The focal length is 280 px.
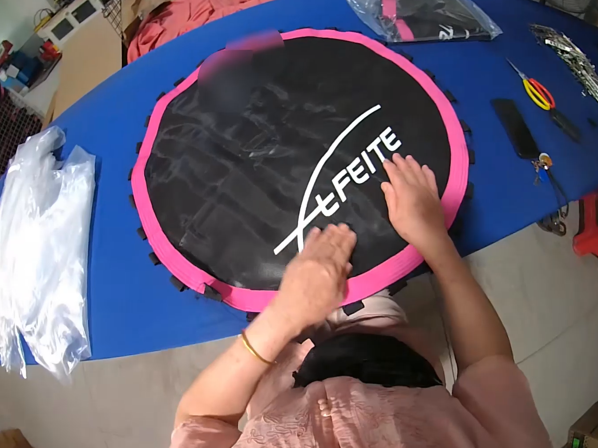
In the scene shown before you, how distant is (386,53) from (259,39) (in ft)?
1.161

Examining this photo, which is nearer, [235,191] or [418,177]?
[418,177]

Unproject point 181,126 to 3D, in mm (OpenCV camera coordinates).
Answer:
(-283, -241, 592)

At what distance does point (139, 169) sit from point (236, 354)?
0.479 m

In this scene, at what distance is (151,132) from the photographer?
0.599m

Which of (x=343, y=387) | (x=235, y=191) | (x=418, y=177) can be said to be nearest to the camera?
(x=343, y=387)

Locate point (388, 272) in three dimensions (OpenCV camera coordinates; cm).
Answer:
(13.6, 7.2, 39.5)

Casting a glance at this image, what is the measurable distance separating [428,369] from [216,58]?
892mm

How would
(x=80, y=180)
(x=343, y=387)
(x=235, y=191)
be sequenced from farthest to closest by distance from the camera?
(x=80, y=180)
(x=235, y=191)
(x=343, y=387)

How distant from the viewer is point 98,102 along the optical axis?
709mm

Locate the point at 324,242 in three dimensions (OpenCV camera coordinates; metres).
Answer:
(0.038, 0.028, 0.417)

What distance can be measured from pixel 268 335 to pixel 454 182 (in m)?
0.405

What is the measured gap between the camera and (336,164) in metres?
0.489

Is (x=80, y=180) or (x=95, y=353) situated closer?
(x=95, y=353)

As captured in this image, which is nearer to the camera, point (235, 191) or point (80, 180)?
point (235, 191)

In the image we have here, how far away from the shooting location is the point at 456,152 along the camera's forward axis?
0.458m

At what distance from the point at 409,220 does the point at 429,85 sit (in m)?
0.360

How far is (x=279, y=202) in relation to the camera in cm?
48.4

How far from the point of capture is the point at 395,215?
16.53 inches

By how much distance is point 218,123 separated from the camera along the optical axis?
577mm

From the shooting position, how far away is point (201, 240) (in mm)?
476

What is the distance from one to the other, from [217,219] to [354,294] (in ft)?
0.899

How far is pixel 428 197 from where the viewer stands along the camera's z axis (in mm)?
403
